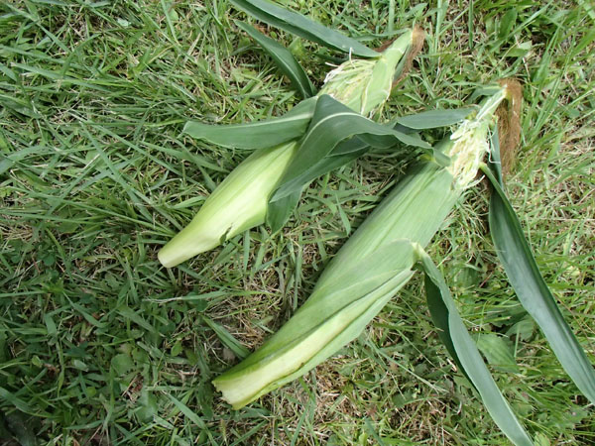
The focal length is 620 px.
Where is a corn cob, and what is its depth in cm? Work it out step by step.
Location: (365, 267)
Edges: (240, 406), (505, 88)
Span in pixels = √((505 - 240)² + (406 - 88)²) = 414 px
Real span ≈ 28.7 cm
Distance = focal length × real span / span in pixels = 620 × 28.7 / 414 = 43.0 cm
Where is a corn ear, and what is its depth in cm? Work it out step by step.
Location: (277, 159)
Edges: (166, 266), (412, 36)
Span in pixels = √((412 - 166)² + (266 - 36)²) = 337 px
Real span ≈ 24.2 cm
Distance = focal length × real span / span in pixels = 620 × 24.2 / 337 = 44.5 cm
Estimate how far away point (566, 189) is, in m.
0.526
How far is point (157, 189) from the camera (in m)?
0.485
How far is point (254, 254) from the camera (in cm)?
48.5
